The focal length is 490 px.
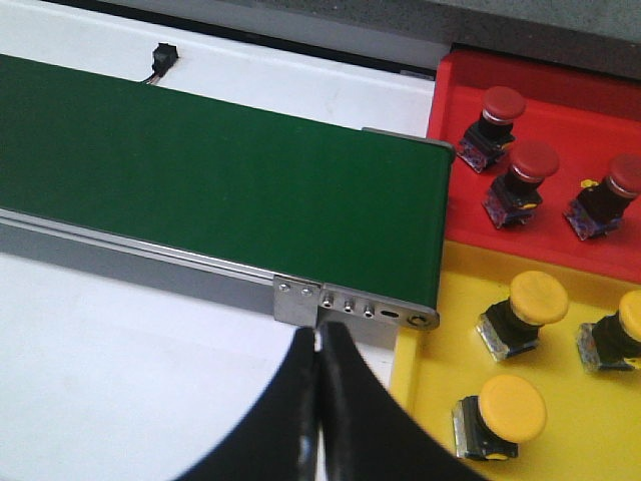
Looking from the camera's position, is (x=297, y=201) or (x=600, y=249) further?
(x=600, y=249)

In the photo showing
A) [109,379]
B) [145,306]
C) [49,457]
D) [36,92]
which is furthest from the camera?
[36,92]

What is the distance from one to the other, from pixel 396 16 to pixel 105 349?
404 mm

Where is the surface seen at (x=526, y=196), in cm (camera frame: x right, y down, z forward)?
(17.4, -2.7, 41.3)

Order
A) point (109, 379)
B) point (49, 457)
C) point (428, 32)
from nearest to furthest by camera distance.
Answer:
point (49, 457) < point (109, 379) < point (428, 32)

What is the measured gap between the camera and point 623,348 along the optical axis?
0.339 metres

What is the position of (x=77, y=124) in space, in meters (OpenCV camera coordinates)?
(-0.191, -0.083, 0.395)

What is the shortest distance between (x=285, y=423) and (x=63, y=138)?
37.9 centimetres

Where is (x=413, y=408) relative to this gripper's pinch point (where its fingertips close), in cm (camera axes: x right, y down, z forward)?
(6.5, 9.5, 23.4)

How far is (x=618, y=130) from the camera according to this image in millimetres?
525

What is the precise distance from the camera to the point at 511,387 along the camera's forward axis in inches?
11.29

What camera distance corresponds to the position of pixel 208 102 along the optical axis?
41.8 cm

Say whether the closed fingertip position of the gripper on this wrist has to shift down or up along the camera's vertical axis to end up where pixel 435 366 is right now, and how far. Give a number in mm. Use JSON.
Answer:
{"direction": "down", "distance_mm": 71}

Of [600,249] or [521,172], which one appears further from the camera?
[600,249]

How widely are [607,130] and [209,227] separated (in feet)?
1.417

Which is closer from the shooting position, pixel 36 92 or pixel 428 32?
pixel 36 92

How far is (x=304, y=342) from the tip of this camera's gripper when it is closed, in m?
0.017

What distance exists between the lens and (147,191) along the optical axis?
0.362 m

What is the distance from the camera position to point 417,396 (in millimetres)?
356

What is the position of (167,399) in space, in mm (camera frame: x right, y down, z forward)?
(-105, 119, 348)

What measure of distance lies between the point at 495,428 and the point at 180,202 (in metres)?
0.250

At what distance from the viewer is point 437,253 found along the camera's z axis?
1.143 feet

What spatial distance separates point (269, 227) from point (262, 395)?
27.0 centimetres

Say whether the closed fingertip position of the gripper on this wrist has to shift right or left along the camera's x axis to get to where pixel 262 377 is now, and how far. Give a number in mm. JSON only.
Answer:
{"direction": "left", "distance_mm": 43}

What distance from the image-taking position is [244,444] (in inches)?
2.71

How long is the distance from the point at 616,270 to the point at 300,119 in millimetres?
278

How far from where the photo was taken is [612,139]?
517 millimetres
